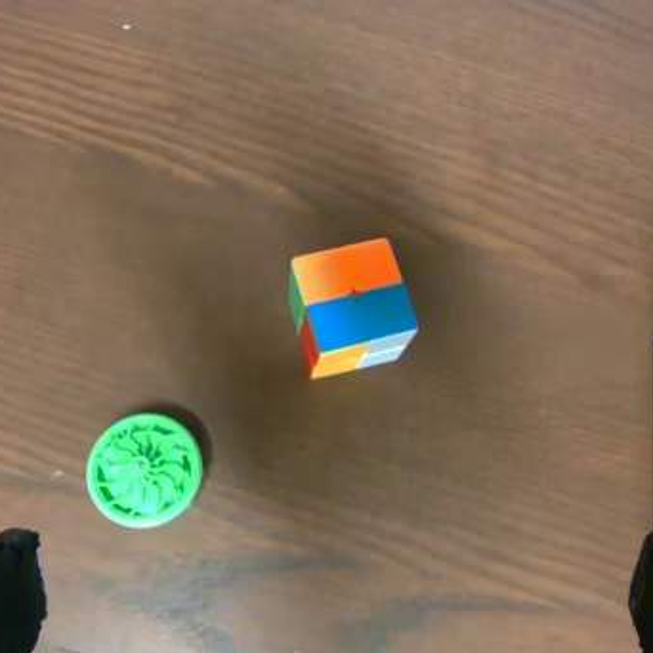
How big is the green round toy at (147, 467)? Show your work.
Actual size ≈ 5.2 cm
Opposite edges: (103, 513), (186, 429)
Size in pixels = √((186 − 103)² + (513 − 429)²) = 118 px
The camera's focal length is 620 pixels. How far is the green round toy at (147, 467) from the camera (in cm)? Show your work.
Distance from the camera = focal length × actual size / size in pixels = 620 × 5.2 / 118 = 27.3 cm
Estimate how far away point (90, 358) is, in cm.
31.9
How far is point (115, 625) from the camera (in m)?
0.28
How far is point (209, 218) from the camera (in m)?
0.35
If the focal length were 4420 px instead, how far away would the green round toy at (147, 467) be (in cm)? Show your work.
Distance from the camera = focal length × actual size / size in pixels = 4420 × 5.2 / 118 = 194.8 cm
